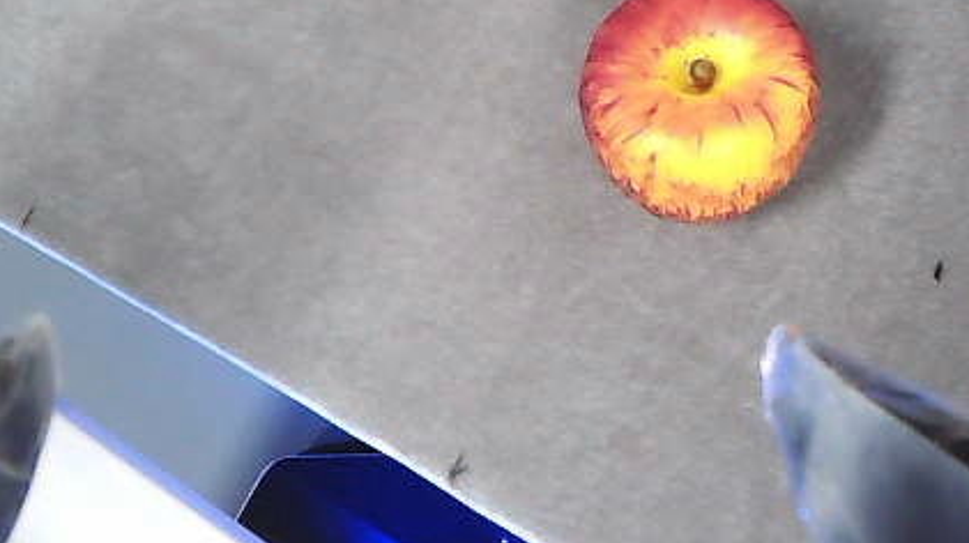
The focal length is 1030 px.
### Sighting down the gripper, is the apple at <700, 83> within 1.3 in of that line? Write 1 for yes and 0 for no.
0

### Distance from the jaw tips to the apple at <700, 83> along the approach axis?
17.0 cm

